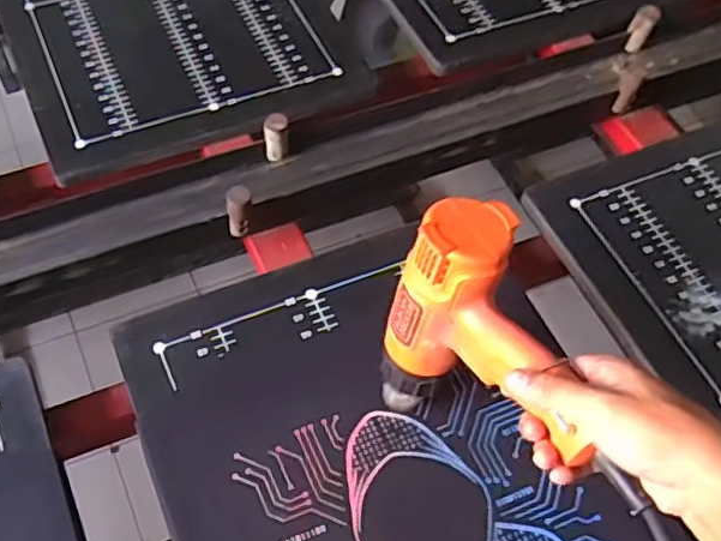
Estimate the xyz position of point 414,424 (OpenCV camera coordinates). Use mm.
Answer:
(47, 144, 640)

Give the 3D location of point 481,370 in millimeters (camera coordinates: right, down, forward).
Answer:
(81, 70, 484)

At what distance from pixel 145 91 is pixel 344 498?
54.1 centimetres

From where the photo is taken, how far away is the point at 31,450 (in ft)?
1.86

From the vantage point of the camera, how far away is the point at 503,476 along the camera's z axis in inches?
24.51

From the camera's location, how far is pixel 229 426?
2.003ft

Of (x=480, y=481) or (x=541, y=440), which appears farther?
(x=480, y=481)

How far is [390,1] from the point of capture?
988 mm

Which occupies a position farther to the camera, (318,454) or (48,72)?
(48,72)

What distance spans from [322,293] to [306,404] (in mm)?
129

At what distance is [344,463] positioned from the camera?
609 millimetres

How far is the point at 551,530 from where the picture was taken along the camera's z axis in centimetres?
60.3

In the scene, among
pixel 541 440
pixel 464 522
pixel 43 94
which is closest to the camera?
pixel 541 440

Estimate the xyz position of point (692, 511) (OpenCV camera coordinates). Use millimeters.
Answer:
(178, 133, 391)

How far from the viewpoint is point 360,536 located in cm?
57.6

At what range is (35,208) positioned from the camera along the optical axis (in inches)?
29.09

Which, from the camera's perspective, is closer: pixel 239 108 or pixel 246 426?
pixel 246 426

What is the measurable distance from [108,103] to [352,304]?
1.270ft

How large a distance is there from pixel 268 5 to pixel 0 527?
72.6cm

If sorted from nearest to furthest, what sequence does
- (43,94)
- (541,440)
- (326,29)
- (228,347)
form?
1. (541,440)
2. (228,347)
3. (43,94)
4. (326,29)

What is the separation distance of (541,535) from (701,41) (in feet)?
2.38

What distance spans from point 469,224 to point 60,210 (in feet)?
1.60

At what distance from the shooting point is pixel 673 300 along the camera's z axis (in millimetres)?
760
